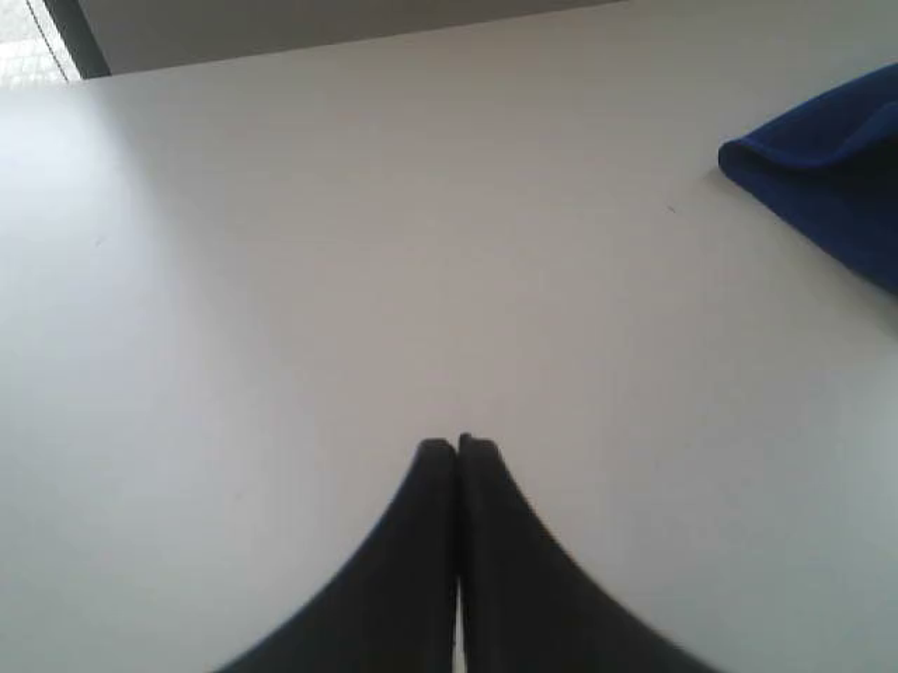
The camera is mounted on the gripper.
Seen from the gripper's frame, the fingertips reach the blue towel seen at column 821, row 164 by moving 8.0 in right, 0.4 in up and 11.1 in forward.
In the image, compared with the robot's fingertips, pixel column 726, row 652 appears lower.
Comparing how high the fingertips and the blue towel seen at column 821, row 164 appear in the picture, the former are lower.
